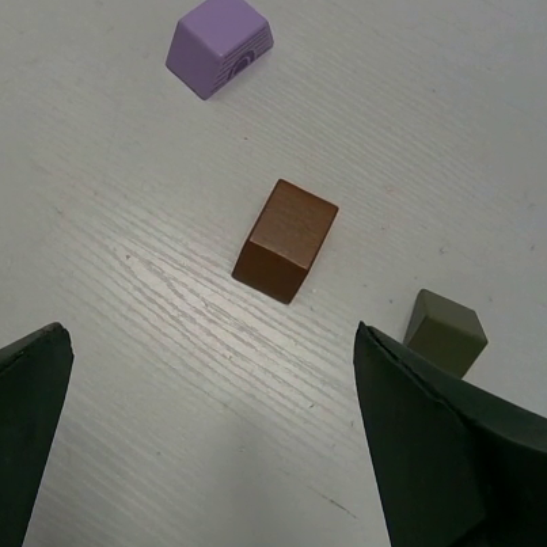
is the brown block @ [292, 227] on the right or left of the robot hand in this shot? Right
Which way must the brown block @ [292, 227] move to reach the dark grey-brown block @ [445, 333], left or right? Right
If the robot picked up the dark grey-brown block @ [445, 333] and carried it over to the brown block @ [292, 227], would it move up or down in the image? Up
